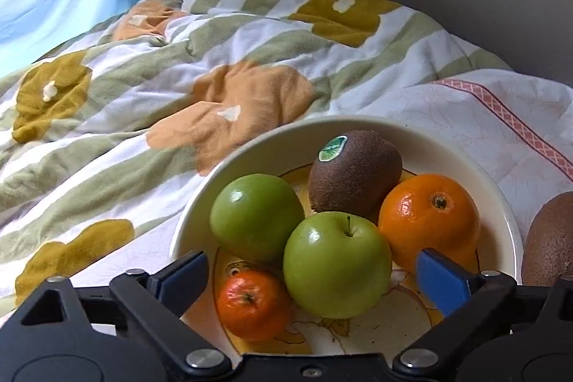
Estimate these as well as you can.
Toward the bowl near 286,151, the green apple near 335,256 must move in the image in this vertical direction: up.
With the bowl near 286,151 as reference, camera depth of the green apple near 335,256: closer.
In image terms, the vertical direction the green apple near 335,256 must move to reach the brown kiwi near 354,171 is up.
